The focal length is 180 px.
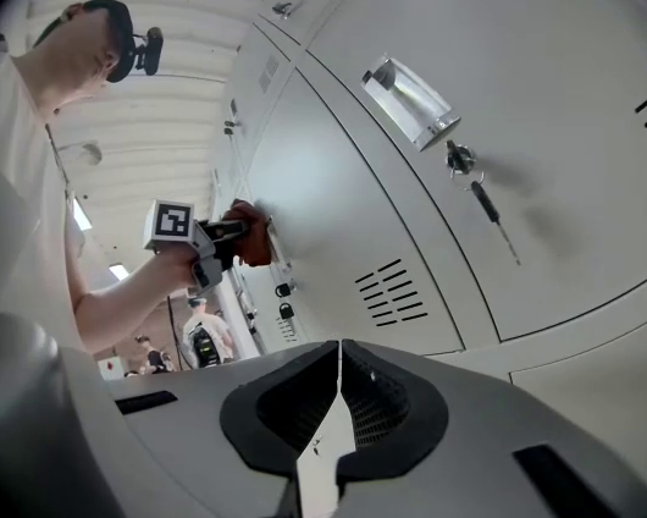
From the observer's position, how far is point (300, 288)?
30.7 cm

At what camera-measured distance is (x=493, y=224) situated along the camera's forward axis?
9.7 cm

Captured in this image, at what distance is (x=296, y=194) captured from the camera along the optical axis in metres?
0.261

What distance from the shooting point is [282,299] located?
1.218 feet

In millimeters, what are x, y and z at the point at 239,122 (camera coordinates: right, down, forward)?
(-222, -351, 392)

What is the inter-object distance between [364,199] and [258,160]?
0.277 metres

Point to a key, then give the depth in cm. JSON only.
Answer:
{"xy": [480, 196], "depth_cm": 7.6}

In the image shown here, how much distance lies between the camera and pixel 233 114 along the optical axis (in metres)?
0.424

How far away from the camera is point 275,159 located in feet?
0.939

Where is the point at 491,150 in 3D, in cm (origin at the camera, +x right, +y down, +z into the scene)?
(11.2, -7.2, 8.5)

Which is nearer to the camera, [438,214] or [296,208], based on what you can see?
[438,214]

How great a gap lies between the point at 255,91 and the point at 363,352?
19.64 inches

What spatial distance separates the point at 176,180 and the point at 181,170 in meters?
0.154

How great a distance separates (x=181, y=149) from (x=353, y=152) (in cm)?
213.5

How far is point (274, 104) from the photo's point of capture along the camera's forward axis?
0.860 feet

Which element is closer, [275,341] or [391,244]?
[391,244]

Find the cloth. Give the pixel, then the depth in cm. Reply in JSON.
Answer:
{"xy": [250, 231], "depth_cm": 35.9}

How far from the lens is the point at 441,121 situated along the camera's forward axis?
0.340 ft
